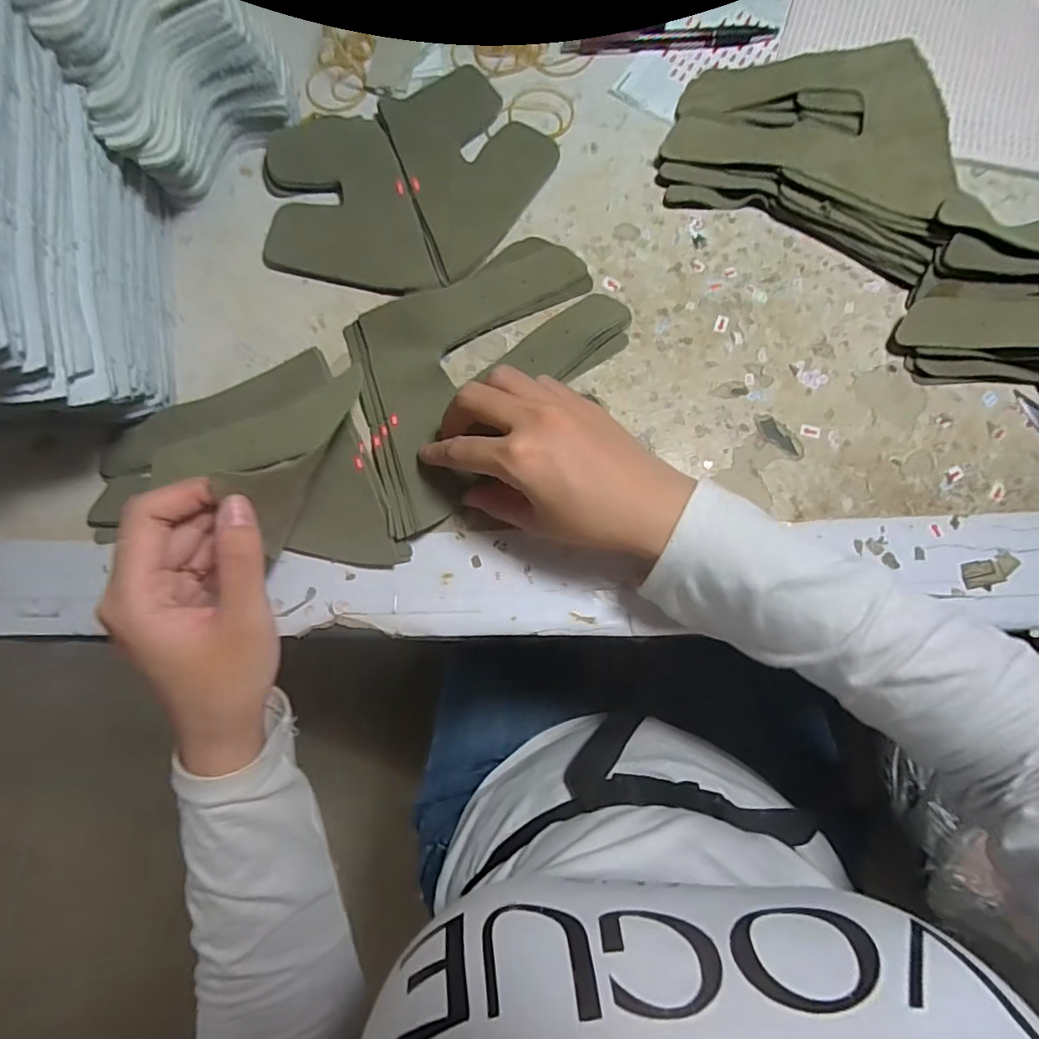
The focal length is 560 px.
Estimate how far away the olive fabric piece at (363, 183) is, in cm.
37.2
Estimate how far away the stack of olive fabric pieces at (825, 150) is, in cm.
36.1
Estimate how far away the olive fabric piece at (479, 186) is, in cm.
37.8
